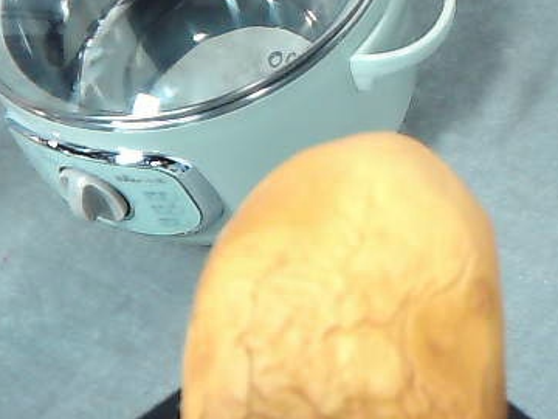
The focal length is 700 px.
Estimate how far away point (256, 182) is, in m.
0.368
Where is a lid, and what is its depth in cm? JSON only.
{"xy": [93, 30], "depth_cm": 43.2}
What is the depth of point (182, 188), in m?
0.351
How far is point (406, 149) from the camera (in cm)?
10.9
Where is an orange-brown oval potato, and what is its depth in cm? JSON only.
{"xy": [344, 371], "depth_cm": 8.8}
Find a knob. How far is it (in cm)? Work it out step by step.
Location: (93, 199)
Opposite edges: (60, 182), (126, 215)
Size in the image = √((126 − 60)² + (215 − 182)²) = 74 px
Actual size ≈ 3.7 cm
Depth = focal length × actual size ÷ size in the image = 700 × 3.7 ÷ 74 = 35.0 cm
